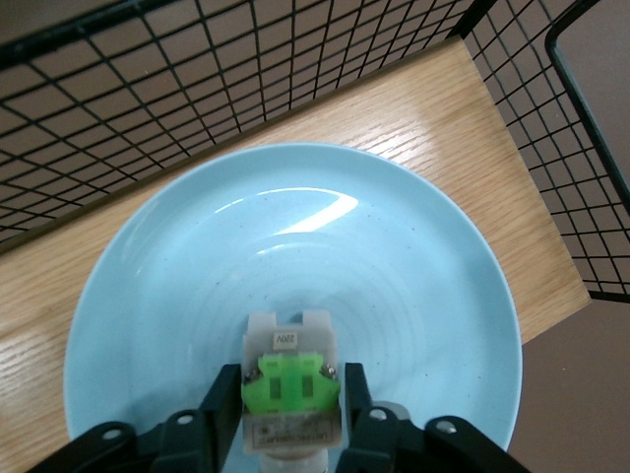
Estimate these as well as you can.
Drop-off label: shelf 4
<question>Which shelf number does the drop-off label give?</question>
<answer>The drop-off label gives shelf 4.</answer>
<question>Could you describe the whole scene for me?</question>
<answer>A round, glossy light blue plate sits on a light wood-grain surface, with a bright reflection near its far side. Black wire mesh runs along the top and right of the view, with a plain brownish surface beyond it. At the bottom, black gripper parts flank a pale grey and bright green piece that sits in front of the plate.</answer>
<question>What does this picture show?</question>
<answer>It shows a robot gripper above a light blue plate on a wooden surface, with black wire mesh around it.</answer>
<question>Looking at this photo, what's the depth of the pale-blue plate at (295, 246), in meters? Digits only.</question>
<answer>0.172</answer>
